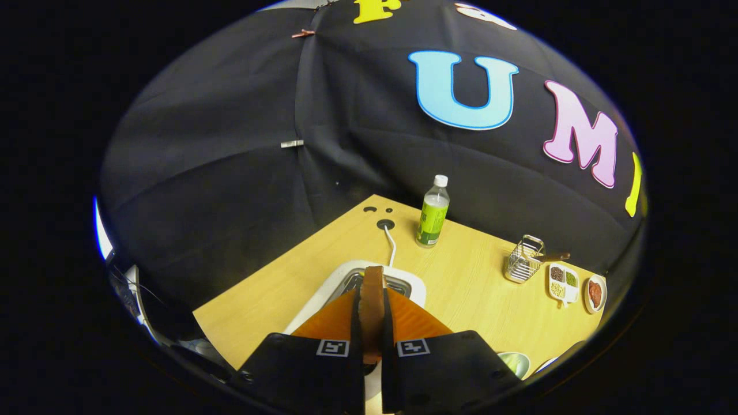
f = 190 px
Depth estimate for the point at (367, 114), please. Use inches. 24.0 in
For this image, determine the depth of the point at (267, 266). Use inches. 16.7 in
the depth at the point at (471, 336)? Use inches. 2.4 in
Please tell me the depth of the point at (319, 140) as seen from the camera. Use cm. 72.1 cm
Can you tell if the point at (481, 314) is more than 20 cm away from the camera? yes
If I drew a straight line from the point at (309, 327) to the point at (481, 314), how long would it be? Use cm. 37.9 cm
